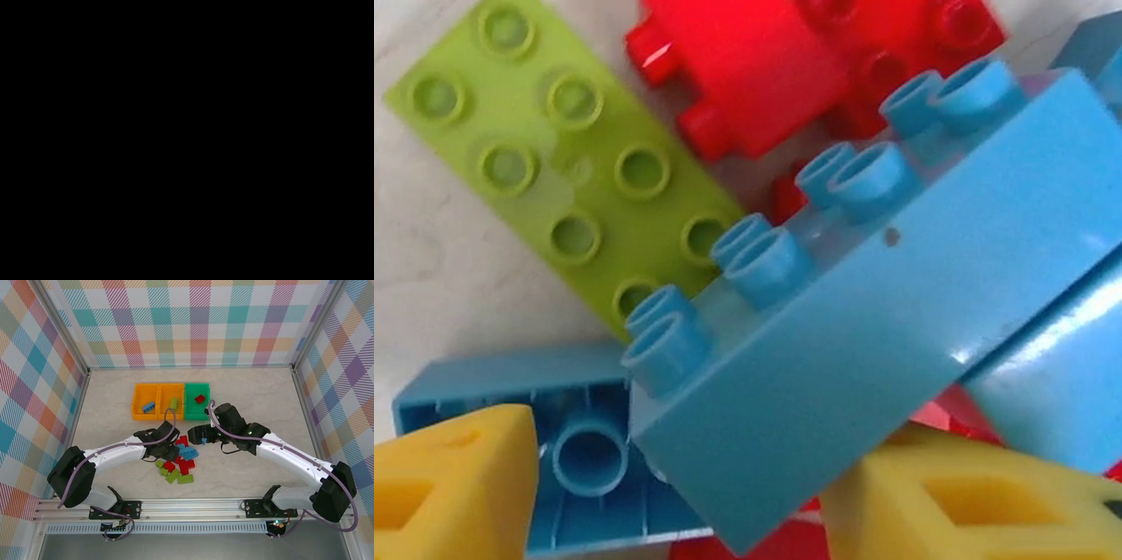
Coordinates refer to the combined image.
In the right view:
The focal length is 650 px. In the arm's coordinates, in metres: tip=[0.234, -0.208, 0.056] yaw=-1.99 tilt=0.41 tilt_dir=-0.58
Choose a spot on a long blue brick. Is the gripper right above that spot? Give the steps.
Long blue brick: at (912, 275)
Spot straight below the gripper: (676, 439)
Error right in the picture ≈ 0.024 m
Error up in the picture ≈ 0.027 m
Picture right, in the arm's axes = (cos(yaw), sin(yaw)) = (cos(-1.99), sin(-1.99)) = (-0.407, -0.913)
Picture up, in the arm's axes = (-sin(yaw), cos(yaw)) = (0.913, -0.407)
Move = error right × picture right + error up × picture up = 0.024 × (-0.407, -0.913) + 0.027 × (0.913, -0.407) = (0.015, -0.033) m
Target = tip + move = (0.234, -0.208) + (0.015, -0.033) = (0.249, -0.241) m
Distance to move = √(0.015² + (-0.033)²) = 0.036 m
Lined up (within 0.02 m)? 0.036 ≥ 0.02, so no
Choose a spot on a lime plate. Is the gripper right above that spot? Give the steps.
Lime plate: at (567, 150)
Spot straight below the gripper: (676, 439)
Error right in the picture ≈ -0.016 m
Error up in the picture ≈ 0.042 m
Picture right, in the arm's axes = (cos(yaw), sin(yaw)) = (cos(-1.99), sin(-1.99)) = (-0.407, -0.913)
Picture up, in the arm's axes = (-sin(yaw), cos(yaw)) = (0.913, -0.407)
Move = error right × picture right + error up × picture up = -0.016 × (-0.407, -0.913) + 0.042 × (0.913, -0.407) = (0.045, -0.002) m
Target = tip + move = (0.234, -0.208) + (0.045, -0.002) = (0.279, -0.210) m
Distance to move = √(0.045² + (-0.002)²) = 0.045 m
Lined up (within 0.02 m)? 0.045 ≥ 0.02, so no
